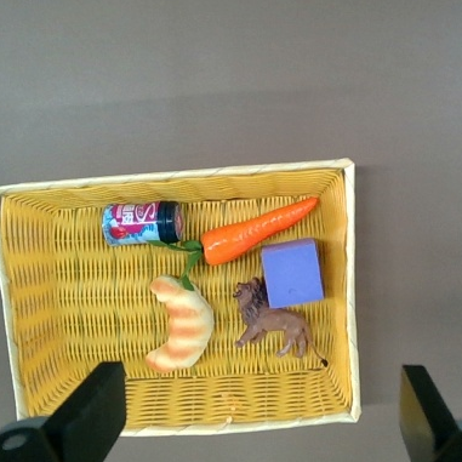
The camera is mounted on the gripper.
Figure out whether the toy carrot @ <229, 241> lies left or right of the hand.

left

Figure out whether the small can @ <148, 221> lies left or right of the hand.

left

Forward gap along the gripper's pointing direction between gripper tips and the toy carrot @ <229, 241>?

363mm

